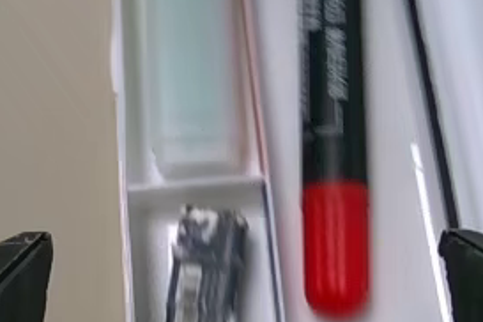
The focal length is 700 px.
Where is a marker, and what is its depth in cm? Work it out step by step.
Pixel: (335, 168)
Edges: (302, 102), (364, 101)
Size in the image = sqrt((364 - 302)^2 + (102 - 101)^2) = 62 px
Actual size ≈ 1.6 cm
Depth = focal length * actual size / size in the image = 700 * 1.6 / 62 = 18.1 cm
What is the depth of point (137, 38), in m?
0.205
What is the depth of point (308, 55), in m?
0.190
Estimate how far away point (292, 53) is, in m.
0.200
